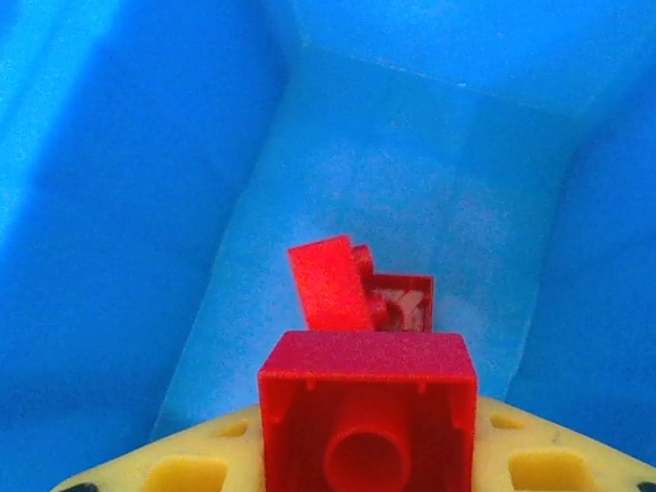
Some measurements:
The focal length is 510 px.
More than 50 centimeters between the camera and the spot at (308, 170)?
no
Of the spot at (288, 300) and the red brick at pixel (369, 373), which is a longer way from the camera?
The spot at (288, 300) is further away.
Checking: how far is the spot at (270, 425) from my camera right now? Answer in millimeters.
The depth is 69 millimeters.
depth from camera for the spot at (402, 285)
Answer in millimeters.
It's roughly 182 millimeters from the lens.
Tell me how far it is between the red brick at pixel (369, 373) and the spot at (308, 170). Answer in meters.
0.157 meters or so.
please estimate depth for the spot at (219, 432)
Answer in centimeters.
8.1 centimeters, roughly.
